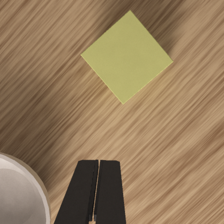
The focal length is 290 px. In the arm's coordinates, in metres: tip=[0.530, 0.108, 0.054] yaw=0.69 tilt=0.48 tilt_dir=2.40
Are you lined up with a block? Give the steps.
Block: pixel (126, 57)
Spot straight below the gripper: (124, 119)
Error right in the picture ≈ 0.004 m
Error up in the picture ≈ 0.050 m
Picture right, in the arm's axes = (cos(yaw), sin(yaw)) = (cos(0.69), sin(0.69)) = (0.771, 0.637)
Picture up, in the arm's axes = (-sin(yaw), cos(yaw)) = (-0.637, 0.771)
Move = error right * picture right + error up * picture up = 0.004 * (0.771, 0.637) + 0.050 * (-0.637, 0.771) = (-0.029, 0.041) m
New position = tip + move = (0.530, 0.108) + (-0.029, 0.041) = (0.501, 0.149) m
Distance to move = sqrt((-0.029)^2 + 0.041^2) = 0.050 m
Lined up (within 0.02 m)? 0.050 >= 0.02, so no
